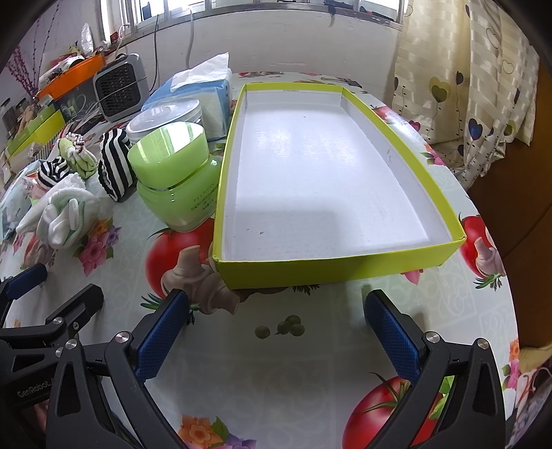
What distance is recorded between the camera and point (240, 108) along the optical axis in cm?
20.9

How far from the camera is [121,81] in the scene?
0.818ft

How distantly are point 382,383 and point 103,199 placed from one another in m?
0.276

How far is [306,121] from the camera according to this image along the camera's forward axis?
232mm

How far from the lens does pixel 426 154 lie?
0.654ft

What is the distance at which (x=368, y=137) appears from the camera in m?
0.213

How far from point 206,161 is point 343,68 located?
0.610 m

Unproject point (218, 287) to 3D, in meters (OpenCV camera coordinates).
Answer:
(-0.032, 0.032, 0.119)

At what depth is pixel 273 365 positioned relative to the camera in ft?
0.305

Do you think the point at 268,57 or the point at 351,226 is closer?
the point at 351,226

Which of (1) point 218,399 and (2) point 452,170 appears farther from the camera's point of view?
(2) point 452,170

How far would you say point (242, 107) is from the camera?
221 millimetres

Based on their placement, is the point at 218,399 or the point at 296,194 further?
the point at 296,194

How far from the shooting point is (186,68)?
1.574ft

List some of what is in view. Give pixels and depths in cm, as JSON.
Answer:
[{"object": "green-walled box", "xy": [338, 268], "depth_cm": 10.0}, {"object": "blue tissue pack", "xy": [197, 93], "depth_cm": 16.3}]

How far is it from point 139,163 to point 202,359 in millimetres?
112

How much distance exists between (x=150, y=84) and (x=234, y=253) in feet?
2.476

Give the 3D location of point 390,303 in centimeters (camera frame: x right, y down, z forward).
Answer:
(5.7, 3.5, 8.9)
